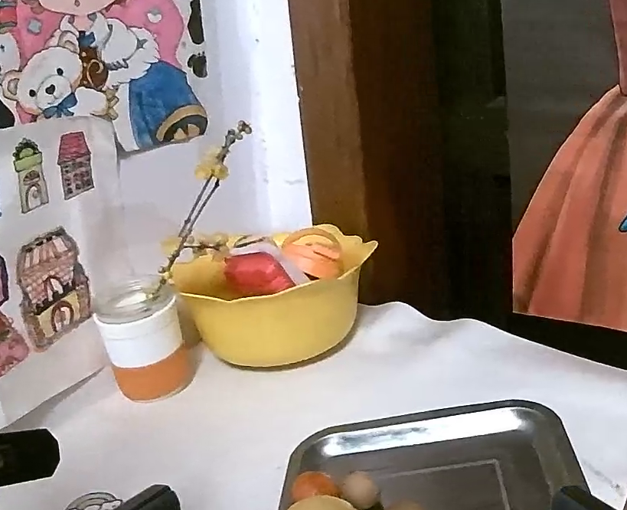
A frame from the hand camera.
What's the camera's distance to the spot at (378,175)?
Maybe 67.2 centimeters.
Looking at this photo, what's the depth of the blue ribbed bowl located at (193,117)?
I don't see the blue ribbed bowl anywhere in the frame.
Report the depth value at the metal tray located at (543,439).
The metal tray located at (543,439) sits about 36.7 centimeters away.
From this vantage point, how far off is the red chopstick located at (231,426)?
This photo doesn't show any red chopstick.
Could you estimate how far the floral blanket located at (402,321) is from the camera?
This image doesn't seem to have a floral blanket in it.
